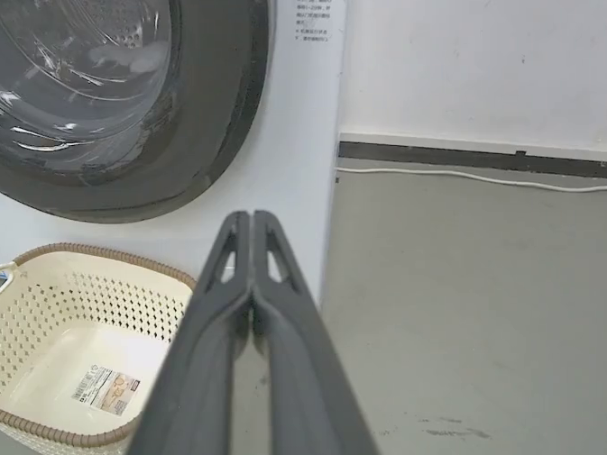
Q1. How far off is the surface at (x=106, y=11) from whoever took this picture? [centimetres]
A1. 41.8

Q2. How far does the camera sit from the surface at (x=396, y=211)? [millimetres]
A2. 946

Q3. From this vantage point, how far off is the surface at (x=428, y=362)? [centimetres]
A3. 67.7

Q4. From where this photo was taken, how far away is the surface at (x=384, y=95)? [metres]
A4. 0.988

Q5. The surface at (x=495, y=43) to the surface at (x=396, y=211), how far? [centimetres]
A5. 38.0

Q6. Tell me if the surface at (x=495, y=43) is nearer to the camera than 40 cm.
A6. nope

